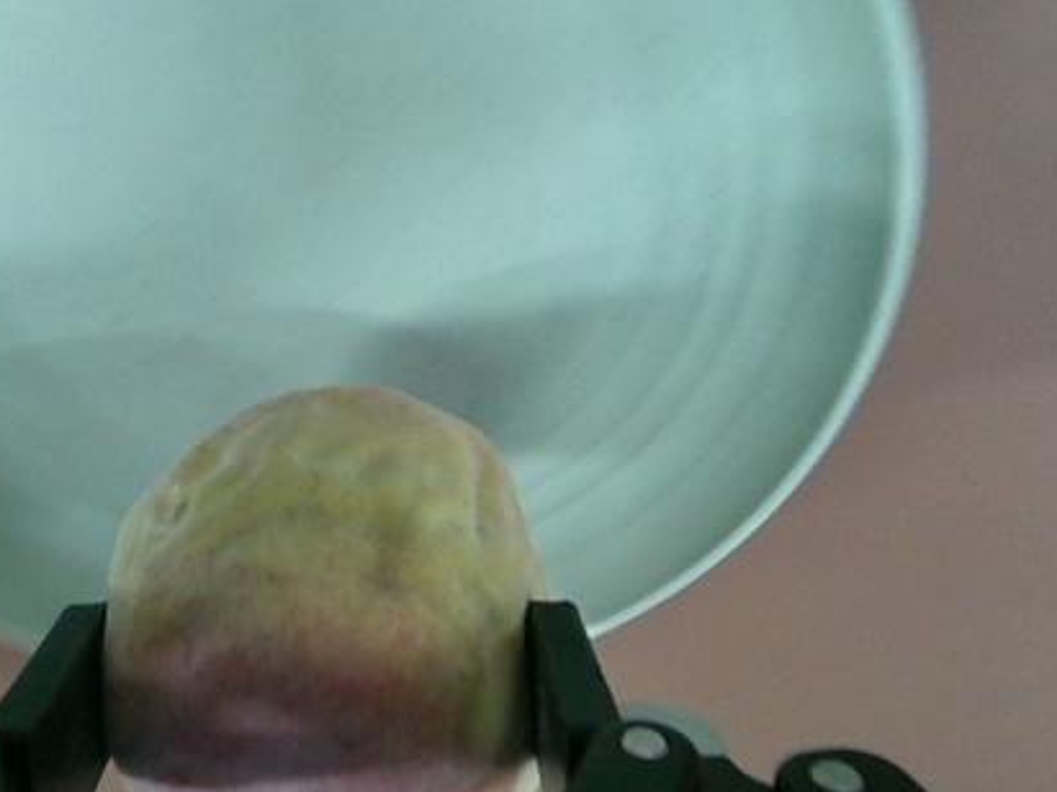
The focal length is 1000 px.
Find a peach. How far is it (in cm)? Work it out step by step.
Pixel: (320, 587)
Edges: (109, 642), (520, 642)
Size in the image = 520 − 109 = 411 px
True size ≈ 6.0 cm
Distance from the camera = focal length × true size / size in the image = 1000 × 6.0 / 411 = 14.6 cm
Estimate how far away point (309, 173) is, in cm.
18.1
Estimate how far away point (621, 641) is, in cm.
25.3
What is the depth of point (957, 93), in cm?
16.7
